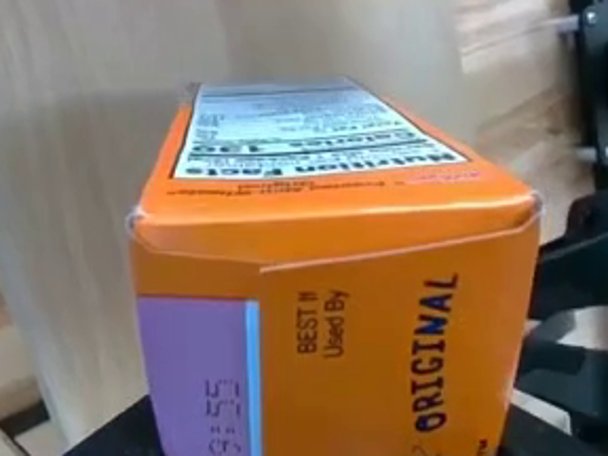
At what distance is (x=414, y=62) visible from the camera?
0.27m

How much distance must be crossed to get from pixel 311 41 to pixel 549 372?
137 millimetres

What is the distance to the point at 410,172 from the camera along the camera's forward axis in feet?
0.26

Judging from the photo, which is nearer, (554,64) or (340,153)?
(340,153)

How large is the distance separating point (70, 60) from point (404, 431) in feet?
0.51

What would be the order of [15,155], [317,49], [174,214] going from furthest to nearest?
[317,49] → [15,155] → [174,214]

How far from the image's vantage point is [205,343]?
0.222 feet

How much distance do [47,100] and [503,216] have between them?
6.03 inches

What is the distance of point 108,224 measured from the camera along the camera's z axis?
0.20 meters

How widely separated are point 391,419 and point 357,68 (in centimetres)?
19.9

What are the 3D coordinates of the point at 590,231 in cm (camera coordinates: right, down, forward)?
(7.7, 0.1, 19.0)

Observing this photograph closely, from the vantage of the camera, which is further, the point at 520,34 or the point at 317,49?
the point at 520,34

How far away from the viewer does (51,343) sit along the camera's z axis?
0.19 m

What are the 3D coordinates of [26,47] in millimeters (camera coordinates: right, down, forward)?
(-75, -48, 184)

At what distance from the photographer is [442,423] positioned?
2.91 inches

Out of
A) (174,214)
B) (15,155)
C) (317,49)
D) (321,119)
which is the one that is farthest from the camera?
(317,49)

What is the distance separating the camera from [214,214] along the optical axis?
0.07 meters

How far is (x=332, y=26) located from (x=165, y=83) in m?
0.07

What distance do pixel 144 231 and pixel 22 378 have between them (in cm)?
29.8

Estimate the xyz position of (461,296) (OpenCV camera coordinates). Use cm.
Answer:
(1.6, 0.7, 7.0)

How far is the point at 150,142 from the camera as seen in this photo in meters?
0.21

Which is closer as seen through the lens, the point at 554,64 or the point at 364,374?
the point at 364,374

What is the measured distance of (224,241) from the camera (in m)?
0.06
